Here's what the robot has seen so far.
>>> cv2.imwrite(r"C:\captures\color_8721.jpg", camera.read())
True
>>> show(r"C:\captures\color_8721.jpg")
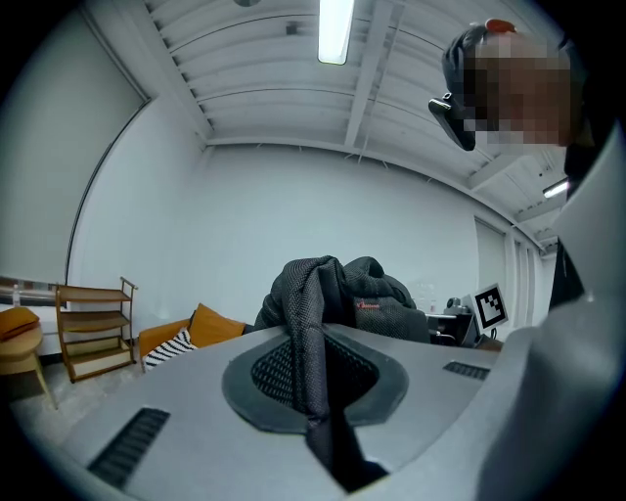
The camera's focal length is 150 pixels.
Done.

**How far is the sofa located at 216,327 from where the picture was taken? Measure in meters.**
1.01

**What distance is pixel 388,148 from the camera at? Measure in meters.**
1.36

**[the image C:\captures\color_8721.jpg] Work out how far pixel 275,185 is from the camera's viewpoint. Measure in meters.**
1.46

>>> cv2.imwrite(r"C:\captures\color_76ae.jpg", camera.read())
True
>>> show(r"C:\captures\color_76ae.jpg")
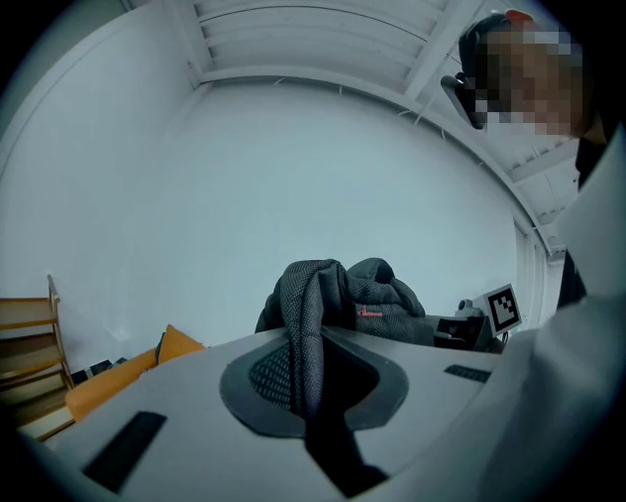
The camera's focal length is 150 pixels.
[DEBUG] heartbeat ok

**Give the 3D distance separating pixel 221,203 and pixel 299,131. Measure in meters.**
0.66

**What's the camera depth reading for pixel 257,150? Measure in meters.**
0.77

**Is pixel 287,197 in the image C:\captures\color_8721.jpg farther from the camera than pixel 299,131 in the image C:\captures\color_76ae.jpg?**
Yep.

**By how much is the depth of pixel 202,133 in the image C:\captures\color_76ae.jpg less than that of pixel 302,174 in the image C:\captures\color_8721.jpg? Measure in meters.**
0.75

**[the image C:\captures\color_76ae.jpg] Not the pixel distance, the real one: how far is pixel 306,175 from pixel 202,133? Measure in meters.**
0.84

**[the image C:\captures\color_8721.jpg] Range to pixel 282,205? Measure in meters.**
1.42

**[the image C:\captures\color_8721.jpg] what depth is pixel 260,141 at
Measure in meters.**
1.43

